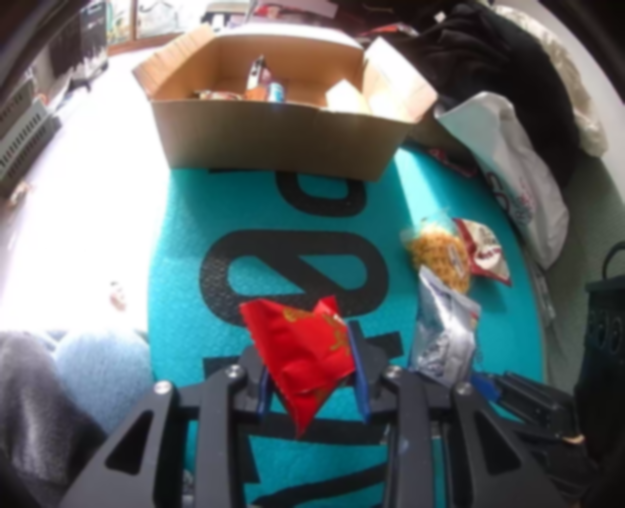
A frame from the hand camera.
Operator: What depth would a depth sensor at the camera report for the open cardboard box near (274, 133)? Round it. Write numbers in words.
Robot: seven inches
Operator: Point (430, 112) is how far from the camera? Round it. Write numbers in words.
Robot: twelve inches
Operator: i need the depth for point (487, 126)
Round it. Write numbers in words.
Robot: nine inches
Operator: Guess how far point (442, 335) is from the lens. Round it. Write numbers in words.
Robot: five inches
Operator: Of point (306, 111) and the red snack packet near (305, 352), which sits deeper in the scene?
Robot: point (306, 111)
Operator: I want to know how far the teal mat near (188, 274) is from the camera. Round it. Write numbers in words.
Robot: seven inches
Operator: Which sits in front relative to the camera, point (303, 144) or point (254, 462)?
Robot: point (254, 462)
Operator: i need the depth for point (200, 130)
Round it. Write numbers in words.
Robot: seven inches
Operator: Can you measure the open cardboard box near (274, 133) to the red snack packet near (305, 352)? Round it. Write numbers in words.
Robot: seven inches
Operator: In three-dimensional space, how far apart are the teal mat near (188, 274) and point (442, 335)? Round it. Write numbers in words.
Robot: seven inches
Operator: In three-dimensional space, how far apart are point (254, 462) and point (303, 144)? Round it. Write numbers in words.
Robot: ten inches
